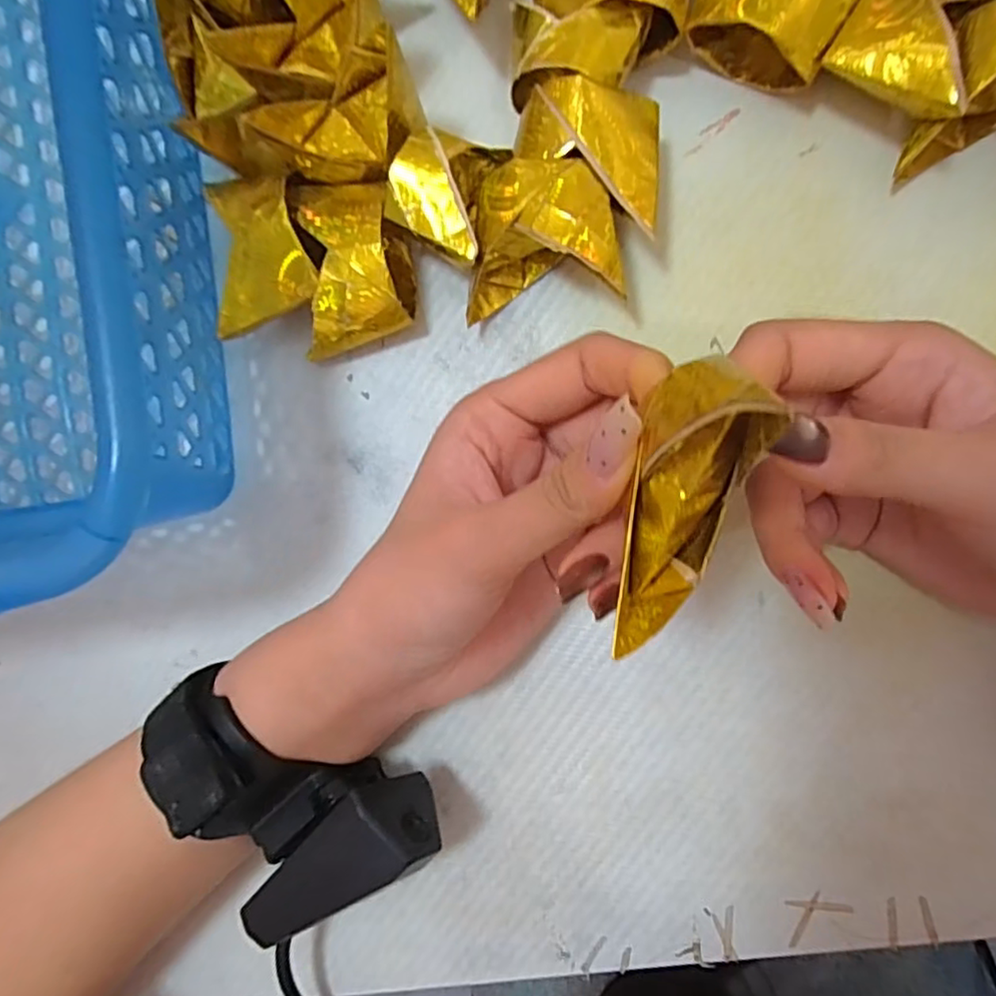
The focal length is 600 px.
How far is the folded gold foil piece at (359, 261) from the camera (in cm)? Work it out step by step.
Opposite edges: (341, 184), (365, 347)
True span ≈ 6.0 cm
Apparent span = sqrt((365 - 341)^2 + (347 - 184)^2) = 165 px
Distance = focal length * true span / apparent span = 600 * 6.0 / 165 = 21.8 cm
